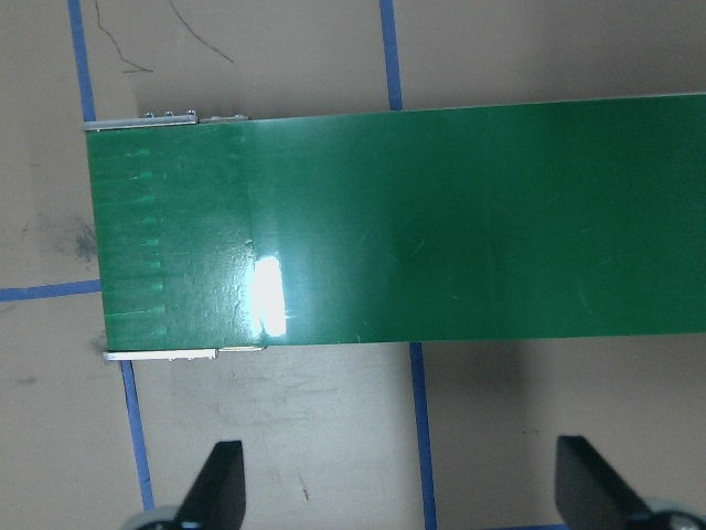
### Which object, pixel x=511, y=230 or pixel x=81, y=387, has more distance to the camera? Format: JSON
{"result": "pixel x=81, y=387"}

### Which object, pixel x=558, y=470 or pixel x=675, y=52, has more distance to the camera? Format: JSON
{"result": "pixel x=675, y=52"}

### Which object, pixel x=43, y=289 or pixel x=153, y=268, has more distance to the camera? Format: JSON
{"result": "pixel x=43, y=289"}

